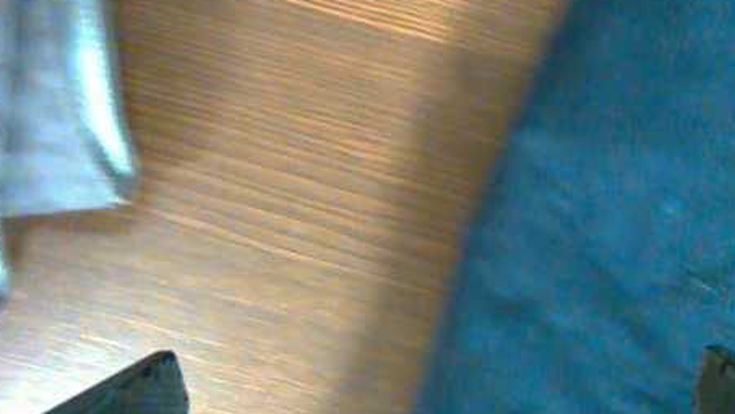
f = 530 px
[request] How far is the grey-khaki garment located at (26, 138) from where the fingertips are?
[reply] The grey-khaki garment located at (26, 138) is 17.8 centimetres away.
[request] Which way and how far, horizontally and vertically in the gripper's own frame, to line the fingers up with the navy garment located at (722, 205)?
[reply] To line the gripper up with the navy garment located at (722, 205) in its own frame, it should move 11.7 centimetres to the right and 3.0 centimetres down.
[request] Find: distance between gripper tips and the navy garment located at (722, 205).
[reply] That's about 17.3 centimetres.
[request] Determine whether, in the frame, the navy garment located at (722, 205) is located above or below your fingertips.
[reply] In the frame, the navy garment located at (722, 205) is above the fingertips.
